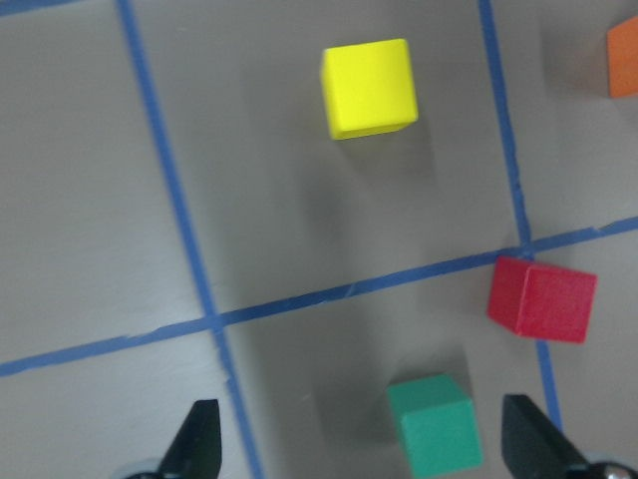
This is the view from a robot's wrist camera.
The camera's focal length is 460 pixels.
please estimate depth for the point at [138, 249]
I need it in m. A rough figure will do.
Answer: It's about 0.33 meters away.
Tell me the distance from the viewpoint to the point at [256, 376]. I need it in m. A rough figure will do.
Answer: I'd say 0.35 meters.
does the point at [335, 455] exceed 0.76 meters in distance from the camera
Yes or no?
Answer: No
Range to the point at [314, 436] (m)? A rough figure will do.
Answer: Depth: 0.35 meters.
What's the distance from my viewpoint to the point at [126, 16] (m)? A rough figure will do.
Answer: 0.31 meters.
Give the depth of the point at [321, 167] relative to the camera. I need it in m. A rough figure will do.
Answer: I'd say 0.33 meters.
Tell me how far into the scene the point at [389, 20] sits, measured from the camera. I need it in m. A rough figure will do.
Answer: The camera is 0.32 meters from the point at [389, 20].
